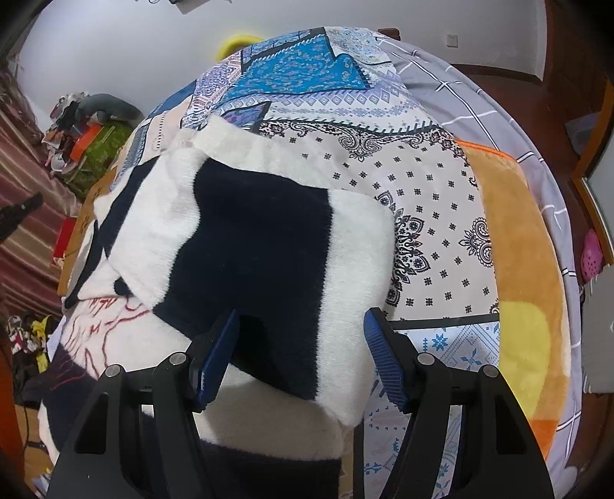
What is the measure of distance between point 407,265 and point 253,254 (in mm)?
125

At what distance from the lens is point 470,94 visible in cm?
23.6

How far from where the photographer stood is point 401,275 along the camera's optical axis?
7.21 inches

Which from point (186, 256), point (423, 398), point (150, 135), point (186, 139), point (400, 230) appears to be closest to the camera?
point (423, 398)

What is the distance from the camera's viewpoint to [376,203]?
0.580 feet

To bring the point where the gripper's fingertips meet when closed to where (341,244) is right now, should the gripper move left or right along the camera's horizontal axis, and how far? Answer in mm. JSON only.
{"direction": "right", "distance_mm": 26}

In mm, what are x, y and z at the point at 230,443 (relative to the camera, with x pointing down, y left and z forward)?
(97, 35, 89)

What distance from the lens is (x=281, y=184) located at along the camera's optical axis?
166mm

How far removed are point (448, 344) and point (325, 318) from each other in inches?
4.37

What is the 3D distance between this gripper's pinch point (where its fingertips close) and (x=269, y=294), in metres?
0.024

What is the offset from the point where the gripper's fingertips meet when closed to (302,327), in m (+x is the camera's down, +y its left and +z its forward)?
(0.005, -0.001, 0.000)

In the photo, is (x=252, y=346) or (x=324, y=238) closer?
(x=252, y=346)

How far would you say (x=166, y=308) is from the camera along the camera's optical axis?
129mm

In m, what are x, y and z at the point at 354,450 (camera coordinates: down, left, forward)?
(0.130, -0.036, 0.115)

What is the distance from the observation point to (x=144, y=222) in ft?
0.562

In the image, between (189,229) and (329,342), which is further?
(189,229)

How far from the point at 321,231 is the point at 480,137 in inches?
11.01

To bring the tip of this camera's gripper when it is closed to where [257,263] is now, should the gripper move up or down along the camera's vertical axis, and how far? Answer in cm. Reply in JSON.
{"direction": "up", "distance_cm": 3.1}

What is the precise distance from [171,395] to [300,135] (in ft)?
0.780

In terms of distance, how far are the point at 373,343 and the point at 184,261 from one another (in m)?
0.123

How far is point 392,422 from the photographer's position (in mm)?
129

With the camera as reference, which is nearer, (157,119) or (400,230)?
(400,230)

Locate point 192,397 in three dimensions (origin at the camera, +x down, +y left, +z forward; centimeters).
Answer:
(4.6, 3.5, 6.1)

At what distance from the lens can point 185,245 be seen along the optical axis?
14.8 cm

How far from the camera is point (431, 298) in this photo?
0.556 ft

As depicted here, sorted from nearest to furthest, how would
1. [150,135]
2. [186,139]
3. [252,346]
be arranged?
[252,346], [186,139], [150,135]

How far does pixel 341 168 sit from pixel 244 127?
0.390ft
